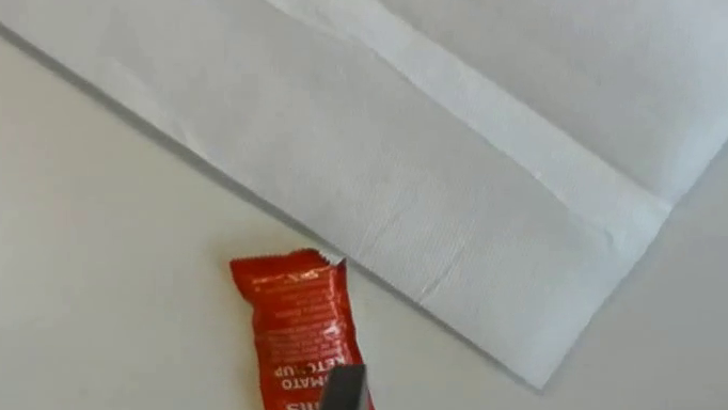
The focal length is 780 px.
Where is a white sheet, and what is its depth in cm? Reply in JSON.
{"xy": [464, 75], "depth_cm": 24.9}
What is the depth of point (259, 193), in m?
0.26
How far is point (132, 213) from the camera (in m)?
0.26
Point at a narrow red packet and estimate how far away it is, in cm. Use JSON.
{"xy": [294, 285], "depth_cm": 25.8}
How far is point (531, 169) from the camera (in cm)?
25.5
